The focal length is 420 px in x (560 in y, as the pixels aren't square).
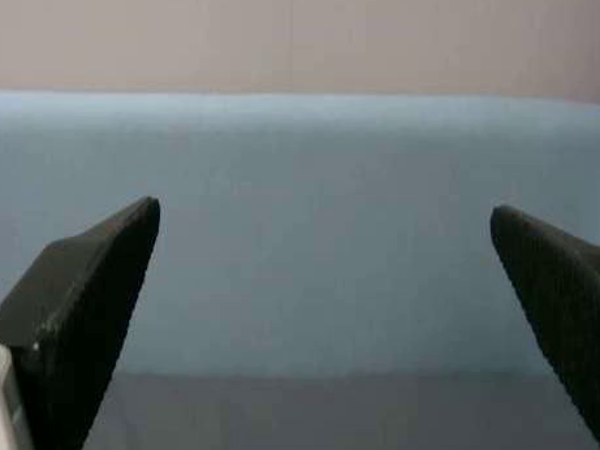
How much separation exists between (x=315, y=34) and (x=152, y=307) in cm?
47.9

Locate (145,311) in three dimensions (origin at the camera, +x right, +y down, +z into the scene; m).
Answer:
(-0.278, 0.116, 0.751)

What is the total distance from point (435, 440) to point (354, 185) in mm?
333

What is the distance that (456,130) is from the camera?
0.725 meters

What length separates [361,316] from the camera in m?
0.784

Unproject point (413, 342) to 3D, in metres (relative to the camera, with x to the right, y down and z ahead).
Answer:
(0.211, 0.164, 0.794)

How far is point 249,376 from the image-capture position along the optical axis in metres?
0.795

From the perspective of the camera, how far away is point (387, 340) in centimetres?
79.3

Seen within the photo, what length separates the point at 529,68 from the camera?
2.693 feet

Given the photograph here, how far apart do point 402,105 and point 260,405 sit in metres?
0.455

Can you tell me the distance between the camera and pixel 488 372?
804 mm

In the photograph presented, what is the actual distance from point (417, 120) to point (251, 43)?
317mm

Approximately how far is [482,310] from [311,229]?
1.089 feet

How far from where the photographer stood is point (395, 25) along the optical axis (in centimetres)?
78.8

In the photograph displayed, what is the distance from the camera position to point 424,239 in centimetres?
75.3

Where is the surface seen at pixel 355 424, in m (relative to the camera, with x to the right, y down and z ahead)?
(0.090, 0.241, 0.686)

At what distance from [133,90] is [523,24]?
742 mm

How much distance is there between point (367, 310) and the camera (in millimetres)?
781
